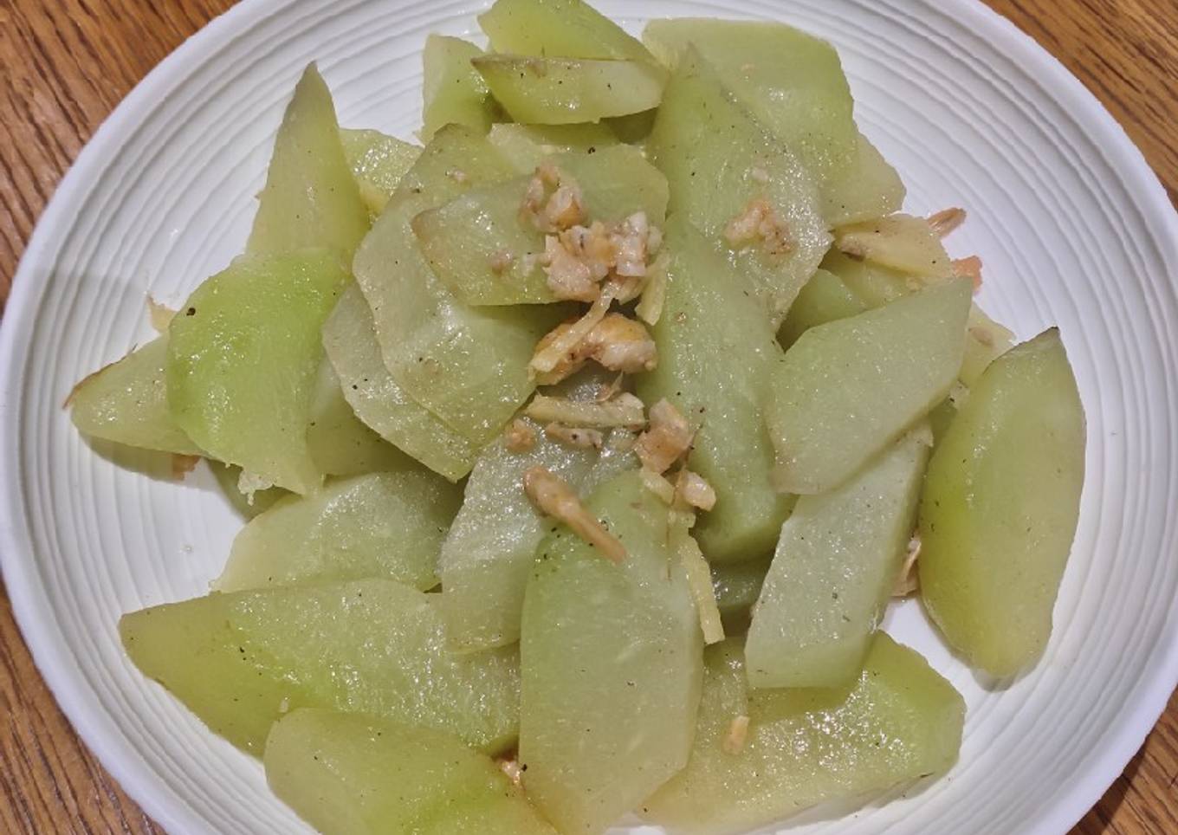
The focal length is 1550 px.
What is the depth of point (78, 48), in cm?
36.8
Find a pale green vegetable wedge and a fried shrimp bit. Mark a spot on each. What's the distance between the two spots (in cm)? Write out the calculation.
Pale green vegetable wedge: at (324, 661), depth ~ 27.9 cm
Fried shrimp bit: at (594, 346), depth ~ 28.2 cm
Offset across the image ~ 7.5 cm
Depth offset = 28.2 - 27.9 = 0.3 cm
Distance = sqrt(offset across the image**2 + depth offset**2) = sqrt(7.5**2 + 0.3**2) = 7.5 cm
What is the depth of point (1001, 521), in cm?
28.3
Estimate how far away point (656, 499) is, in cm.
27.4
